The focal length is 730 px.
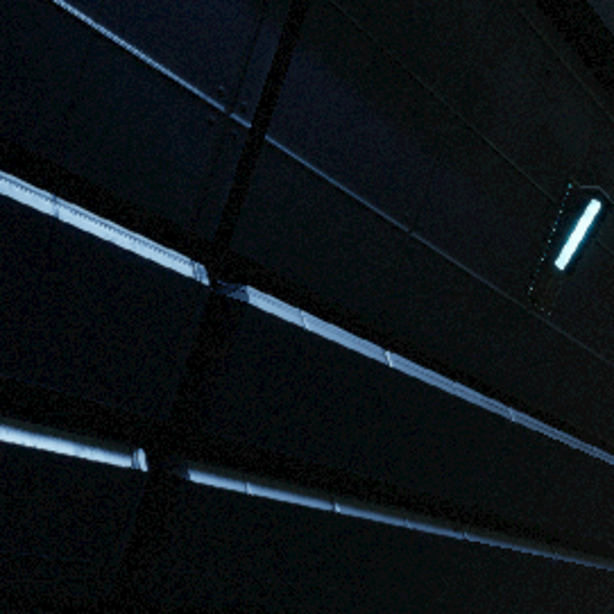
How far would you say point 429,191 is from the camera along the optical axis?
4807 millimetres

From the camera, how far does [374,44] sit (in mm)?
4333

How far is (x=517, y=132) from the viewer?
17.4 ft

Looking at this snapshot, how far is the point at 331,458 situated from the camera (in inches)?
168

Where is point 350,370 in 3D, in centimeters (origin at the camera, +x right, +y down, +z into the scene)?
(23, 39, 425)

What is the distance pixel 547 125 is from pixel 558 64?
370 mm

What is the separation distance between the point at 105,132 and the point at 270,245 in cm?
108

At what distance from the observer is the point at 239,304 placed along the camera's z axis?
370 cm

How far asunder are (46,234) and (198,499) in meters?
1.53

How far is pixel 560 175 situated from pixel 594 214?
387 mm

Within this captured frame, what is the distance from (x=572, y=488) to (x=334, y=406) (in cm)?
310

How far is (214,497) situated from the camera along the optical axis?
3.70 m

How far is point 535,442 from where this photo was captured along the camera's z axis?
5751 mm

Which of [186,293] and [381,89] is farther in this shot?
[381,89]

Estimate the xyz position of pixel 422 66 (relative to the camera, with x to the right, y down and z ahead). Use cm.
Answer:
(62, -129, 461)

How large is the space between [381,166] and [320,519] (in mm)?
2085

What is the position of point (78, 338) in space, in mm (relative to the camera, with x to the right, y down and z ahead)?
(-996, 145, 3087)

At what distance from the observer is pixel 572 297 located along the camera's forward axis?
613 centimetres

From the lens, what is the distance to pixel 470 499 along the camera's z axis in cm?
529
